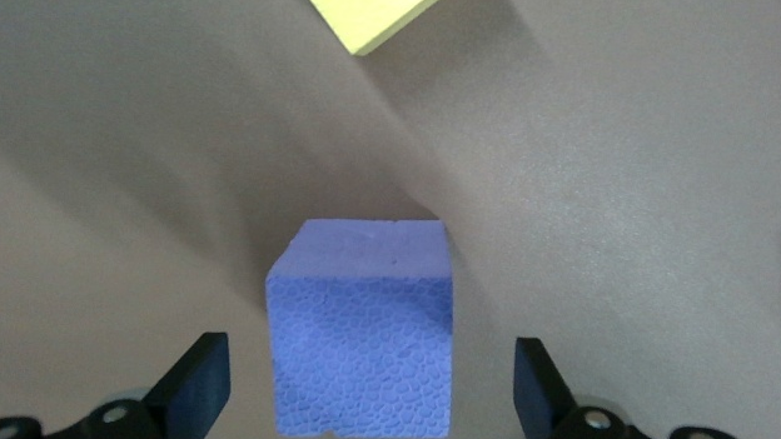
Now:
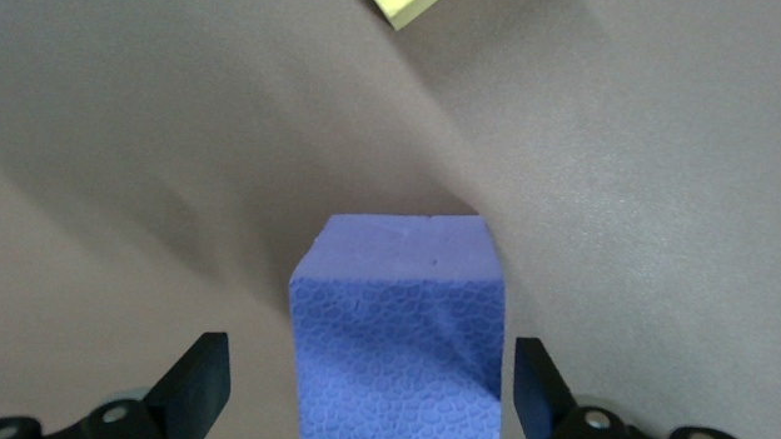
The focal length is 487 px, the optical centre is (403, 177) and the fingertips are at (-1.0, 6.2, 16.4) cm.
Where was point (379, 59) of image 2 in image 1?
[349, 80]
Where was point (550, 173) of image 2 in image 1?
[502, 182]
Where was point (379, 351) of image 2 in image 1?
[345, 339]
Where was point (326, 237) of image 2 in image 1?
[300, 239]
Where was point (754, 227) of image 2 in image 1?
[682, 230]
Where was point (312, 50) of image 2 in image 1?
[288, 71]
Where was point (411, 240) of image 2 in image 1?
[375, 242]
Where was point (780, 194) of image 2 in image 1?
[703, 201]
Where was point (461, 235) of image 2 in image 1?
[420, 238]
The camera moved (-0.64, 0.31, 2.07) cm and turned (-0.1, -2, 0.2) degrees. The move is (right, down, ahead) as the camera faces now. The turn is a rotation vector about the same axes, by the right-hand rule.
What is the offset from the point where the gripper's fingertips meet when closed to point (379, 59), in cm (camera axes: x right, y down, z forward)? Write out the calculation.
In image 1: (349, 80)
Lens distortion: small
With the camera's turn undone = (349, 80) rotated by (0.1, 2, -0.2) degrees = (366, 80)
Disparity in y = 80 - 59 = 21 px
Pixels from centre = 80 - 177 = -97 px
Depth = (focal length · move down - pixels from centre · move ahead) / disparity = (487 · 0.31 - (-97) · 2.07) / 21 = (150.97 - (-200.79)) / 21 = 351.76 / 21 = 16.8 cm
Right of the camera = (x - centre x) · depth / focal length = (379 - 403) · 16.8 / 487 = -0.8 cm
Down from the camera = (y - centre y) · depth / focal length = (59 - 177) · 16.8 / 487 = -4.1 cm
From the fingertips = (right, down, depth) - fingertips = (-0.8, -4.1, 16.8) - (-1.0, 6.2, 16.4) = (0.2, -10.3, 0.4) cm
If I closed now, would that point be between the fingertips? no
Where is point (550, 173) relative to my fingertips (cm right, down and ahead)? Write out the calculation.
In image 1: (502, 182)
Lens distortion: small
With the camera's turn undone = (502, 182) rotated by (0.1, 2, -0.2) degrees = (520, 181)
Disparity in x = 520 - 550 = -30 px
Pixels from centre = 520 - 403 = 117 px
Depth = (focal length · move right - pixels from centre · move ahead) / disparity = (487 · (-0.64) - 117 · 2.07) / (-30) = (-311.68 - 242.19) / (-30) = -553.87 / (-30) = 18.5 cm
Right of the camera = (x - centre x) · depth / focal length = (550 - 403) · 18.5 / 487 = 5.6 cm
Down from the camera = (y - centre y) · depth / focal length = (173 - 177) · 18.5 / 487 = -0.2 cm
From the fingertips = (right, down, depth) - fingertips = (5.6, -0.2, 18.5) - (-1.0, 6.2, 16.4) = (6.6, -6.4, 2.1) cm
If I closed now, would that point be between the fingertips? no
